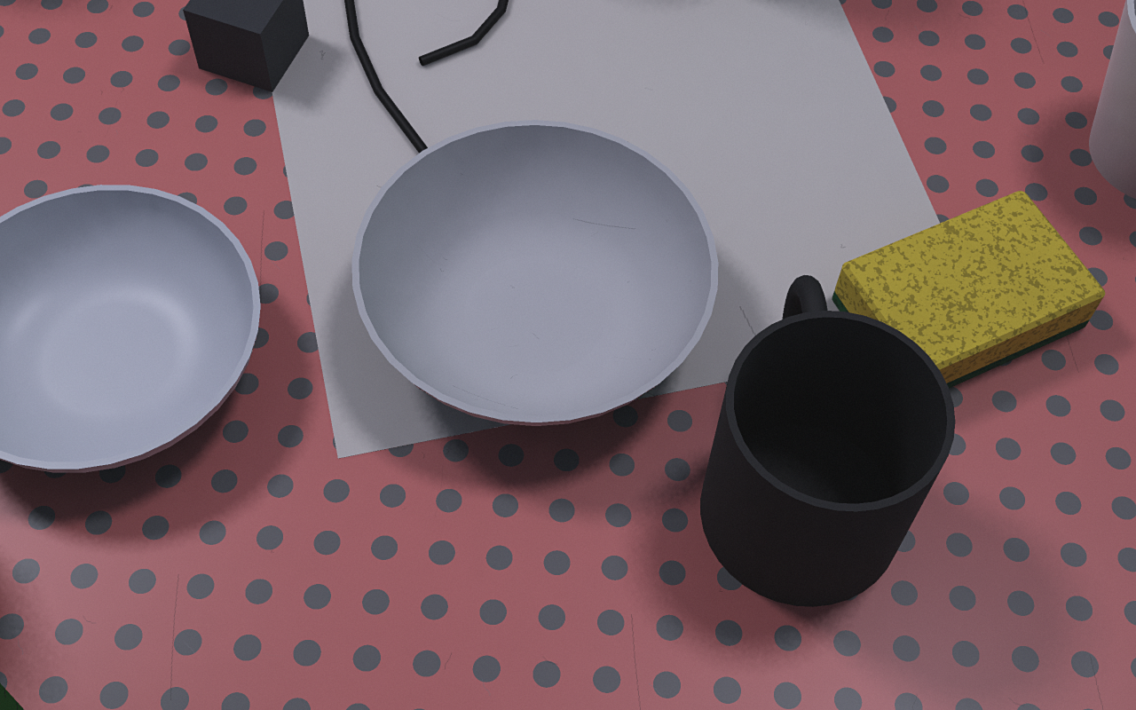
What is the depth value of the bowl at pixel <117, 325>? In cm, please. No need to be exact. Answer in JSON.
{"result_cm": 66}
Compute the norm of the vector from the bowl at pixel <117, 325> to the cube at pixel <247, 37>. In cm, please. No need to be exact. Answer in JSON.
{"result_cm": 15}
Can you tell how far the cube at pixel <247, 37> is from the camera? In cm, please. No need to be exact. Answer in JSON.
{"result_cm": 71}
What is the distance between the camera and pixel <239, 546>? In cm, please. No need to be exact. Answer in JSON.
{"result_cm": 61}
